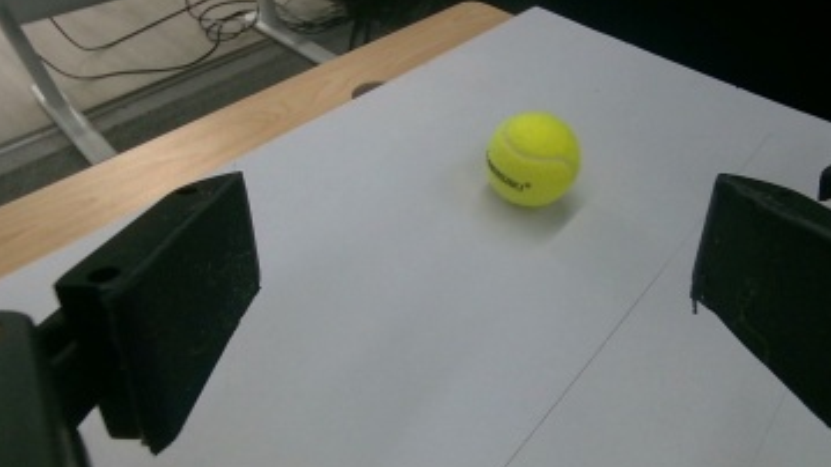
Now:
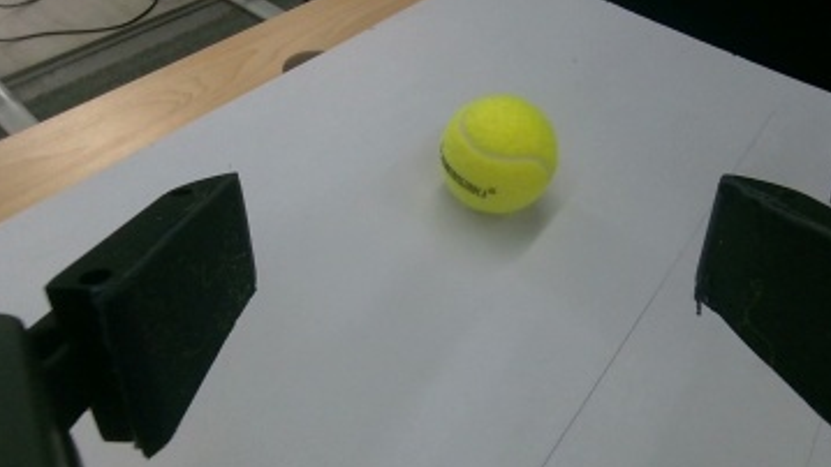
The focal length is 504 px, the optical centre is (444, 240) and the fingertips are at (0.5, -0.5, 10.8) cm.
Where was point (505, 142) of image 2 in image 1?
[539, 146]
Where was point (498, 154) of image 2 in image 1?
[533, 155]
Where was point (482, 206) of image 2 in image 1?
[519, 200]
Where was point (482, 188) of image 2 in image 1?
[520, 182]
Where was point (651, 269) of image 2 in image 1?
[656, 255]
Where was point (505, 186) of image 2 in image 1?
[539, 181]
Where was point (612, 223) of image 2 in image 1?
[626, 217]
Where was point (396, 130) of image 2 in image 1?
[448, 142]
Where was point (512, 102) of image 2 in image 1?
[545, 116]
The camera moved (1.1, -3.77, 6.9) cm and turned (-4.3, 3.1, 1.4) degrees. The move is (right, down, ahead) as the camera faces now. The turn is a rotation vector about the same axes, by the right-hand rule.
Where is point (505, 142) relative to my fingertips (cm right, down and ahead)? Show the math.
Match in image 1: (539, 146)
Lens distortion: small
Without the rotation = (539, 146) rotated by (4.3, -3.1, -1.4) degrees = (510, 105)
Shift in y = 105 - 142 = -37 px
Pixels from centre = 105 - 240 = -135 px
Depth = (focal length × move down - pixels from centre × move ahead) / shift = (504 × (-3.77) - (-135) × 6.9) / (-37) = (-1900.08 - (-931.5)) / (-37) = -968.58 / (-37) = 26.2 cm
Right of the camera = (x - centre x) × depth / focal length = (505 - 444) × 26.2 / 504 = 3.2 cm
Down from the camera = (y - centre y) × depth / focal length = (142 - 240) × 26.2 / 504 = -5.1 cm
Offset = (right, down, depth) - fingertips = (3.2, -5.1, 26.2) - (0.5, -0.5, 10.8) = (2.7, -4.6, 15.4) cm
If I closed now, would that point be between the fingertips? no
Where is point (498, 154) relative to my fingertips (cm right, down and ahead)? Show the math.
Match in image 1: (533, 155)
Lens distortion: small
Without the rotation = (533, 155) rotated by (4.3, -3.1, -1.4) degrees = (504, 115)
Shift in y = 115 - 154 = -39 px
Pixels from centre = 115 - 240 = -125 px
Depth = (focal length × move down - pixels from centre × move ahead) / shift = (504 × (-3.77) - (-125) × 6.9) / (-39) = (-1900.08 - (-862.5)) / (-39) = -1037.58 / (-39) = 26.6 cm
Right of the camera = (x - centre x) × depth / focal length = (498 - 444) × 26.6 / 504 = 2.9 cm
Down from the camera = (y - centre y) × depth / focal length = (154 - 240) × 26.6 / 504 = -4.5 cm
Offset = (right, down, depth) - fingertips = (2.9, -4.5, 26.6) - (0.5, -0.5, 10.8) = (2.4, -4.0, 15.8) cm
If I closed now, would that point be between the fingertips? no
